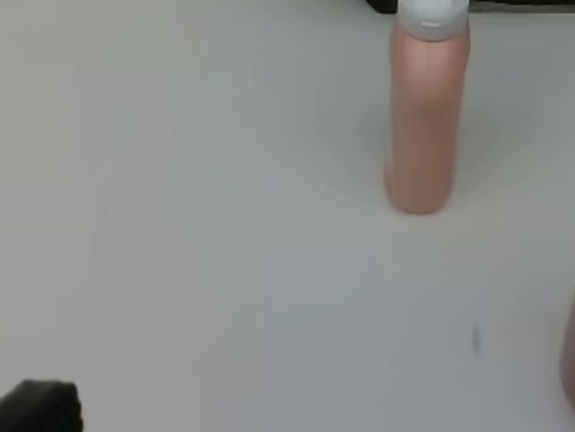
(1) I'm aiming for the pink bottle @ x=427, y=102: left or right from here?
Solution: Right
